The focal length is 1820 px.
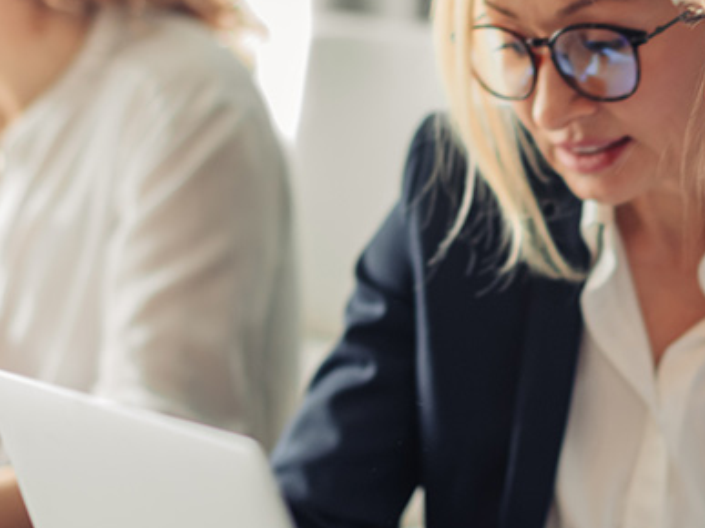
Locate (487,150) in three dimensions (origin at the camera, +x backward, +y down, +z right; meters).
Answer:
(-1.51, -0.09, 0.11)

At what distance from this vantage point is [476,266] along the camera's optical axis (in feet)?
4.95

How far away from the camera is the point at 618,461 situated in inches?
57.4

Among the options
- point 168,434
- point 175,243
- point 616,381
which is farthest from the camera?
point 175,243

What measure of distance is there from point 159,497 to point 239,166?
1165mm

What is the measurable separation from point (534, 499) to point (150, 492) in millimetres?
737

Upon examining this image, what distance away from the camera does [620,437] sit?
1.46 m

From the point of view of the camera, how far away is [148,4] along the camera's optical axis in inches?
81.6

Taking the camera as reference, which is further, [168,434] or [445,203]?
[445,203]

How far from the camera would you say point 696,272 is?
1.50 meters

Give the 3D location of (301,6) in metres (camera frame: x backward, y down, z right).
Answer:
(-3.05, -0.43, -0.08)

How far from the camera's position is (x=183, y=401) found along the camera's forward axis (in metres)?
1.79

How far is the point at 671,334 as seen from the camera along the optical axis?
1.49 m

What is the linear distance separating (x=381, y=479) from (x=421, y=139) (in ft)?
0.99

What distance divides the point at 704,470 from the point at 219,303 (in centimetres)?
58

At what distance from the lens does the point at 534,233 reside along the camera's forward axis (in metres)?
1.50

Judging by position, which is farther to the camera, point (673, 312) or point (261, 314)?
point (261, 314)

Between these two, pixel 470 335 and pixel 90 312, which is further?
pixel 90 312

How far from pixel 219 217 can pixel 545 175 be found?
17.0 inches

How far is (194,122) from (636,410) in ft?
2.09

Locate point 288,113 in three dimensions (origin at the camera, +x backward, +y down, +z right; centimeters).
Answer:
(-306, -25, -10)

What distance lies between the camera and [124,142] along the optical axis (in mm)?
1935

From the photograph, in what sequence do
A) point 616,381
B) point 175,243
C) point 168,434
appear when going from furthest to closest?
1. point 175,243
2. point 616,381
3. point 168,434
